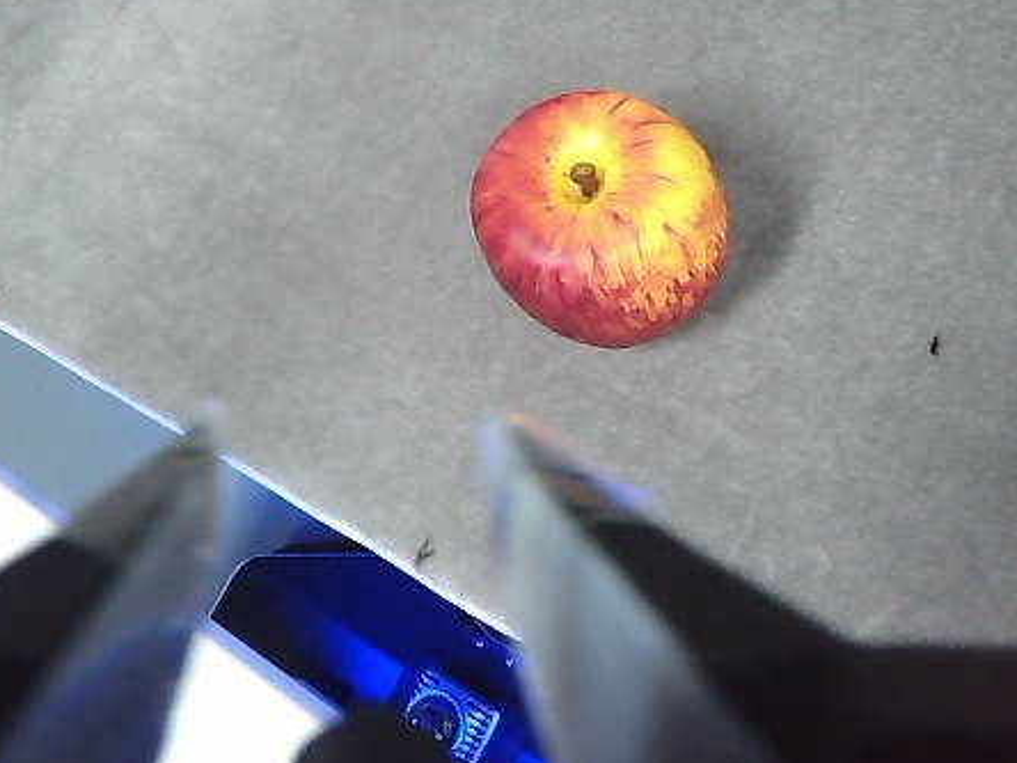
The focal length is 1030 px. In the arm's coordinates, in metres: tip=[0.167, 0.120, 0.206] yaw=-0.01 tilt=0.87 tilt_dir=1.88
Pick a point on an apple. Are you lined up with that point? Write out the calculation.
Apple: at (598, 209)
Going straight down, the gripper lands at: (590, 604)
Error right in the picture ≈ 0.021 m
Error up in the picture ≈ 0.094 m
Picture right, in the arm's axes = (cos(yaw), sin(yaw)) = (cos(-0.01), sin(-0.01)) = (1.000, -0.010)
Picture up, in the arm's axes = (-sin(yaw), cos(yaw)) = (0.010, 1.000)
Move = error right * picture right + error up * picture up = 0.021 * (1.000, -0.010) + 0.094 * (0.010, 1.000) = (0.022, 0.094) m
Target = tip + move = (0.167, 0.120) + (0.022, 0.094) = (0.189, 0.214) m
Length of the move = sqrt(0.022^2 + 0.094^2) = 0.097 m
Lined up (within 0.02 m)? 0.097 >= 0.02, so no
